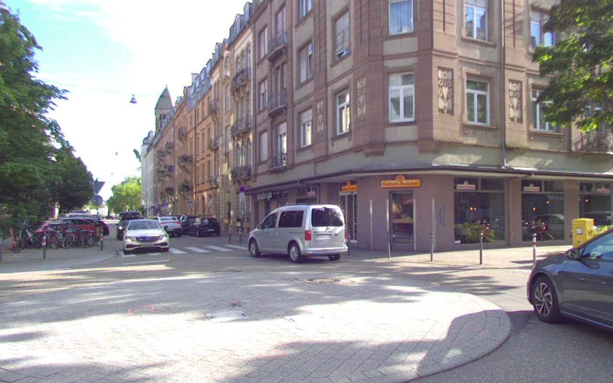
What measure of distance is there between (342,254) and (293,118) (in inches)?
532

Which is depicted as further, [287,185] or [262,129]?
[262,129]

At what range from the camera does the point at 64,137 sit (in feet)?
62.1

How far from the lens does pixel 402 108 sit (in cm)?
1828

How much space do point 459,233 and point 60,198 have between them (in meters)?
76.3

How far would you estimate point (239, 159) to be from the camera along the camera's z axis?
35.9 m

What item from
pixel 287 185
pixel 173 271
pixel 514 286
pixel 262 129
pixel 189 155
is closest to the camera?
pixel 514 286

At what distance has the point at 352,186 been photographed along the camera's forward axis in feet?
66.7

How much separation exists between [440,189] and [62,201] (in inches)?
3064

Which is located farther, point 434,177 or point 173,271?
point 434,177

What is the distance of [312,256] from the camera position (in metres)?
13.9

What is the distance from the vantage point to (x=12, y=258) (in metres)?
16.3

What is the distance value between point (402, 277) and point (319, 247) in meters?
3.84

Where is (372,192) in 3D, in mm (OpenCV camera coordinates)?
(2686, 48, 18182)

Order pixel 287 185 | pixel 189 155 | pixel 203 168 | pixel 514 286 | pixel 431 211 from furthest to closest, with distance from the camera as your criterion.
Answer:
1. pixel 189 155
2. pixel 203 168
3. pixel 287 185
4. pixel 431 211
5. pixel 514 286

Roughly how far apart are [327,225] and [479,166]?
7.00 meters

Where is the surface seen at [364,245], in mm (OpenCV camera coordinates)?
(2441, 2183, 18486)

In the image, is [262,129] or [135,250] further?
[262,129]

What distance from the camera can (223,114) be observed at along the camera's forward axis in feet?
133

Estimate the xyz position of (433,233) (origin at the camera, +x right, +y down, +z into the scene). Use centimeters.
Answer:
(418, 134, 1457)

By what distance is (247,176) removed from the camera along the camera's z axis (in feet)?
108

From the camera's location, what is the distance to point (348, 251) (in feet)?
43.8

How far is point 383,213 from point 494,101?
6.80 m
